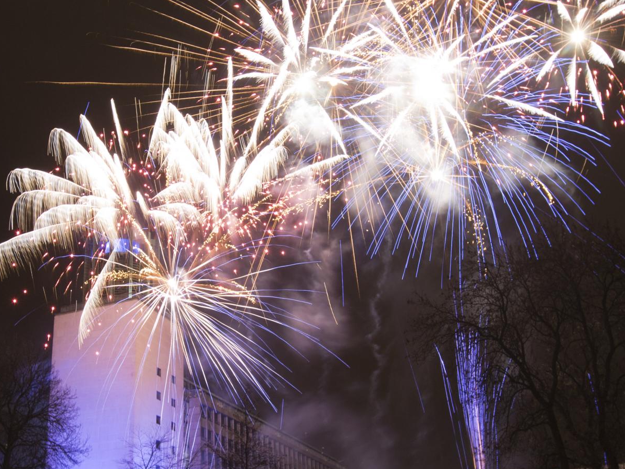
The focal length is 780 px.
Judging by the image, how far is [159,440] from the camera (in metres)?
59.3

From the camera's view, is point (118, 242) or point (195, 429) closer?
point (118, 242)

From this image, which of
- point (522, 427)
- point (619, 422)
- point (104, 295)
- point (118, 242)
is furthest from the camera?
point (104, 295)

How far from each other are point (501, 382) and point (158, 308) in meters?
52.8

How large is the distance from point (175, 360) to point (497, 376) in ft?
194

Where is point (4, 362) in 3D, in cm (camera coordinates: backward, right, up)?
(-3605, -1409, -589)

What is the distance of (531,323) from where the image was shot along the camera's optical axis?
22069 mm

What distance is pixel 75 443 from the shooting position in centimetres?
6425

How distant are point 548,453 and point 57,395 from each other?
30.3 m

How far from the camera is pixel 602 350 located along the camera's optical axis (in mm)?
24288

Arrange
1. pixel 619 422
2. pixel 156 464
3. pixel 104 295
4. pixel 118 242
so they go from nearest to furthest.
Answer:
pixel 619 422 → pixel 118 242 → pixel 156 464 → pixel 104 295

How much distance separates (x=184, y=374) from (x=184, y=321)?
51.2 feet

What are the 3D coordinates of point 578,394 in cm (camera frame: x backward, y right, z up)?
(-2371, 814, -491)

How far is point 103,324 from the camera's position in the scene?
76.7 meters

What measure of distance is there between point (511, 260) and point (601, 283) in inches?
99.4

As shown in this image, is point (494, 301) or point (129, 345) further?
point (129, 345)

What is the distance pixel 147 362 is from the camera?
73890 millimetres

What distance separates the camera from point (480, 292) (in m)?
22.1

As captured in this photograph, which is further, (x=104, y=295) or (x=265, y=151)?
(x=104, y=295)

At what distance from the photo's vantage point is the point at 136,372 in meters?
74.2

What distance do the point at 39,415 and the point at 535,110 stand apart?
78.5 ft

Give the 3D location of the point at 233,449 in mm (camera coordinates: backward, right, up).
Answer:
(-40399, -4106, -11191)

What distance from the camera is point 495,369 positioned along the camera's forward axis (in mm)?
21588
